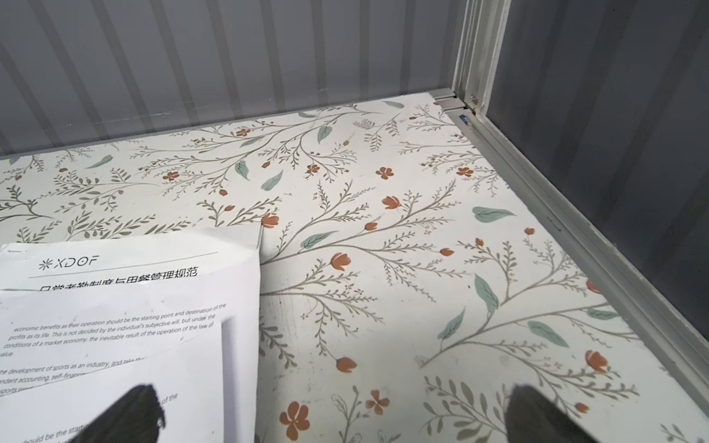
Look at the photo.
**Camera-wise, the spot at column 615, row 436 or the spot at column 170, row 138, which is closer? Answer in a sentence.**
The nearer one is the spot at column 615, row 436.

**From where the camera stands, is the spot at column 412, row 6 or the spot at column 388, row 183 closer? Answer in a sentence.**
The spot at column 388, row 183 is nearer the lens.

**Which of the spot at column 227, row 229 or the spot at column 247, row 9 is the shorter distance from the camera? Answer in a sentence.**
That's the spot at column 227, row 229.

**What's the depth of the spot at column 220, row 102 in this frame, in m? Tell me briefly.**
Somewhere near 0.441 m.

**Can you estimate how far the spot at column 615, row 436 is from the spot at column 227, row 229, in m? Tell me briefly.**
Roughly 0.275 m.

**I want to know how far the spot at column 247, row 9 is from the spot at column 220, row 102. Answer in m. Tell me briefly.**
Roughly 0.111 m in a straight line.

